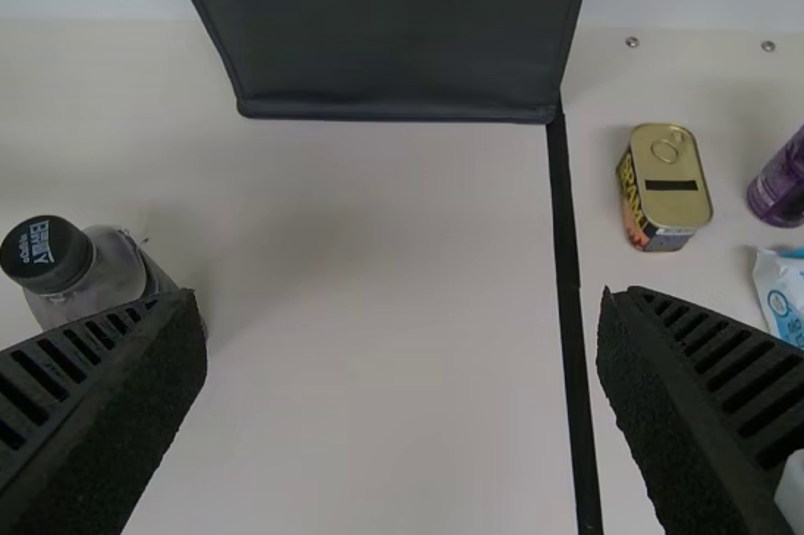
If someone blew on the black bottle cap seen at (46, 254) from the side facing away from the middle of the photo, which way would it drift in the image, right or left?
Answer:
right
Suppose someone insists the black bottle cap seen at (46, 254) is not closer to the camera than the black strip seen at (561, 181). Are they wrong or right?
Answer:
wrong
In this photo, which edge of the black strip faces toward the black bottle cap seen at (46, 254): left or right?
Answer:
left
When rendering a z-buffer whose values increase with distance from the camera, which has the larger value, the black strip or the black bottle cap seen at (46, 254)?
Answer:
the black strip
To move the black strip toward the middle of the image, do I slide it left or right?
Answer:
left
